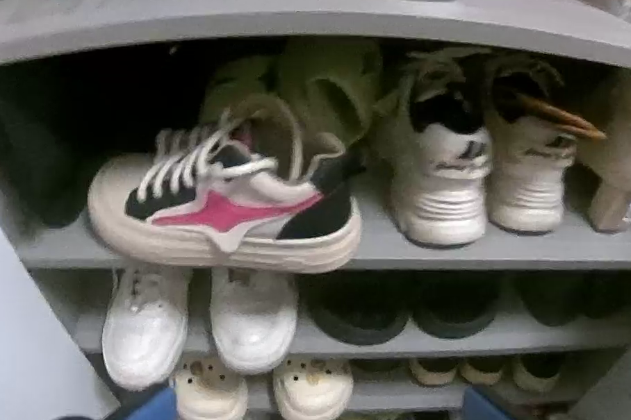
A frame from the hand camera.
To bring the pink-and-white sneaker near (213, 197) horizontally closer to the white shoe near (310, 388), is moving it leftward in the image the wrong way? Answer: Yes
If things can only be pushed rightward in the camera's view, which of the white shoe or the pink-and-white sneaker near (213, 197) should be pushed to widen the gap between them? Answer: The white shoe
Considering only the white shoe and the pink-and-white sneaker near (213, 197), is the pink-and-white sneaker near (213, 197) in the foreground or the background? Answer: The foreground
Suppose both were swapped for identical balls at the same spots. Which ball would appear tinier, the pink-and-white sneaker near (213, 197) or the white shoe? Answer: The white shoe
